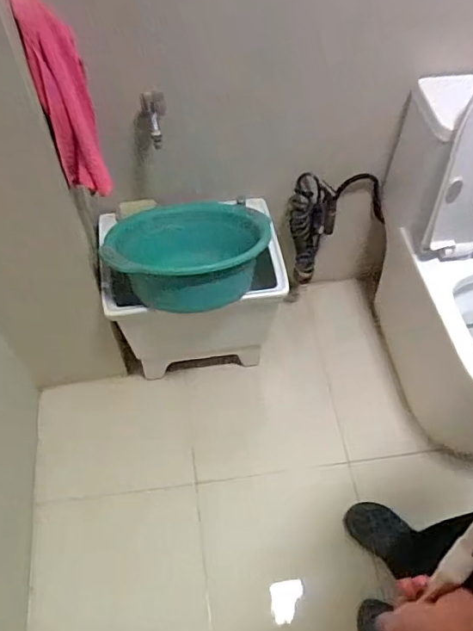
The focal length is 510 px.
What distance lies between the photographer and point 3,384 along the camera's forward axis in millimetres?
1230

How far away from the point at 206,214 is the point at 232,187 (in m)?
0.083

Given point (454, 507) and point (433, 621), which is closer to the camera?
point (433, 621)

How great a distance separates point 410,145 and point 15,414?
114.6 centimetres

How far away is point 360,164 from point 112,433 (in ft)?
2.934

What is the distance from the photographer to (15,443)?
1.261 metres

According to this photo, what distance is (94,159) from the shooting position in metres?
0.881

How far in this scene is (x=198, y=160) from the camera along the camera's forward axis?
1049mm

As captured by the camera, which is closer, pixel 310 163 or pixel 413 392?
pixel 310 163

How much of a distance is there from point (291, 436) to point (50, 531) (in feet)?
2.102

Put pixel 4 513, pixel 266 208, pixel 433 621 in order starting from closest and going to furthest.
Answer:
pixel 433 621 < pixel 266 208 < pixel 4 513

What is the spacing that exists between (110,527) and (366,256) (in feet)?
3.341

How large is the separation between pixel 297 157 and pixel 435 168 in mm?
281

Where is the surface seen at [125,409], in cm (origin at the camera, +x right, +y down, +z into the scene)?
(-29.1, 24.8, 133.0)

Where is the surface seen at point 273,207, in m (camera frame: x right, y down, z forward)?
(0.089, -0.259, 1.242)

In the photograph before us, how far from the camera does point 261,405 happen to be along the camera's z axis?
1377mm

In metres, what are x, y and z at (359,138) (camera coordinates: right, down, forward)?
(0.265, -0.379, 1.107)

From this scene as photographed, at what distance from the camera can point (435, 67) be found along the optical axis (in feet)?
3.319

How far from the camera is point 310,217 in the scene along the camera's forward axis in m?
1.273

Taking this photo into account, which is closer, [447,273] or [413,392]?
[447,273]

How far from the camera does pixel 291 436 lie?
4.399 ft

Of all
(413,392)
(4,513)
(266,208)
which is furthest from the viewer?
(413,392)

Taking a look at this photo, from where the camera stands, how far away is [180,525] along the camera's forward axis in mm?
1260
